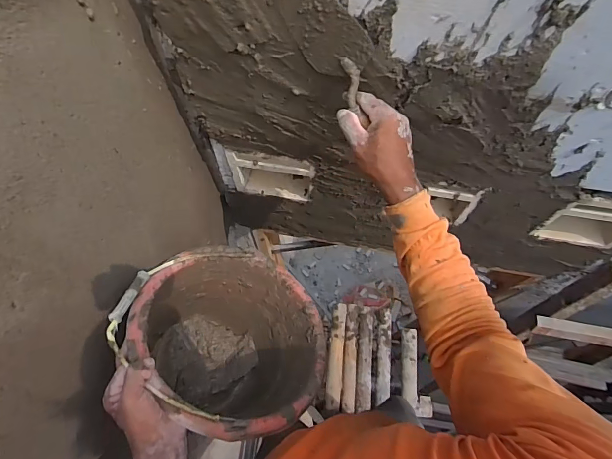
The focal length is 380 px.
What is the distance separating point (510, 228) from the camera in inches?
34.90

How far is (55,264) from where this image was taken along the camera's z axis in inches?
16.90

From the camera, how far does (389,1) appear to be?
0.438 m

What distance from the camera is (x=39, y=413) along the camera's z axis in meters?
0.428

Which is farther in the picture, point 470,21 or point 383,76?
point 383,76

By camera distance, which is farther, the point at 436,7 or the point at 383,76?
the point at 383,76

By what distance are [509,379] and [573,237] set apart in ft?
2.285

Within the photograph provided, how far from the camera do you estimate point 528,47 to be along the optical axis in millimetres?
462

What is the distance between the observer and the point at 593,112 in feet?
1.776

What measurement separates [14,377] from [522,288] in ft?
4.338

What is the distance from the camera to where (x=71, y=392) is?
48.2 cm

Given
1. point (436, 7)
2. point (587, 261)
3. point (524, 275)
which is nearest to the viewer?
point (436, 7)

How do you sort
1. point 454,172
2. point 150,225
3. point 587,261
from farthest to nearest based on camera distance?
point 587,261
point 454,172
point 150,225

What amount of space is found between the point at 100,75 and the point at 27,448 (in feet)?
1.425

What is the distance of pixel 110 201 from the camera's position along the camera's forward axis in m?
0.519

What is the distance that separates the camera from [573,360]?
1388 mm

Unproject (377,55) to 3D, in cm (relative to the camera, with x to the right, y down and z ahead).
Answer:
(9.4, -22.8, 50.2)

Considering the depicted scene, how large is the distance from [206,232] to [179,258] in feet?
1.353

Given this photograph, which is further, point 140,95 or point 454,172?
point 454,172

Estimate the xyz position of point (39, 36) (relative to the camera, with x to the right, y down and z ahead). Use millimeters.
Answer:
(-260, -189, 375)

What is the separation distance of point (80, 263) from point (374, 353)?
4.253 ft

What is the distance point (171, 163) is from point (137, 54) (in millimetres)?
208

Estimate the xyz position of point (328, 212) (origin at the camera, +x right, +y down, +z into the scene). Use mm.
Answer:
(56, -43, 954)
